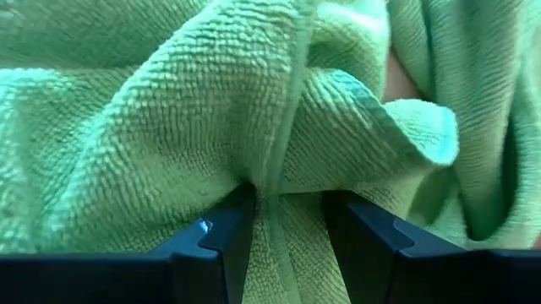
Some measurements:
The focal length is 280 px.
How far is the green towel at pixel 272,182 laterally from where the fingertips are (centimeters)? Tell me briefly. 0.9 centimeters left or so.
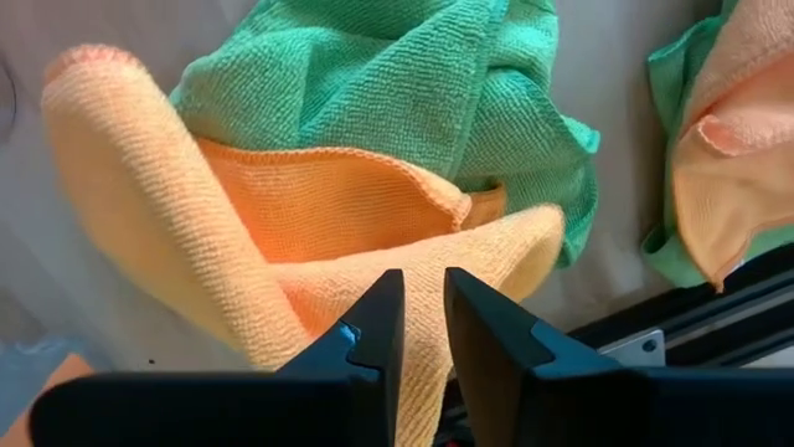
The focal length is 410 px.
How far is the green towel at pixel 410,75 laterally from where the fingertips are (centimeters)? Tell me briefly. 0.5 centimeters left or so.
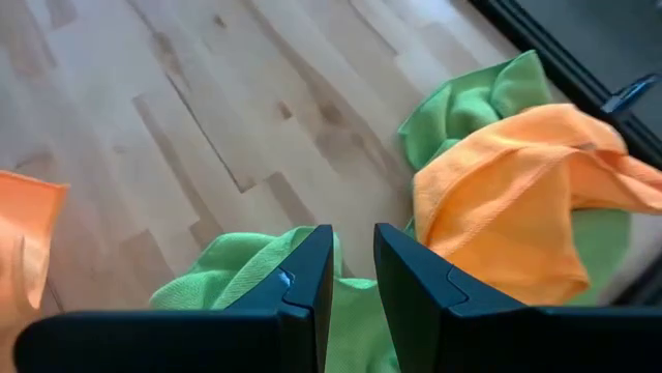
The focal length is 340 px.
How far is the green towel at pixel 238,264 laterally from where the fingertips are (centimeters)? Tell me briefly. 9.0 centimeters left or so.
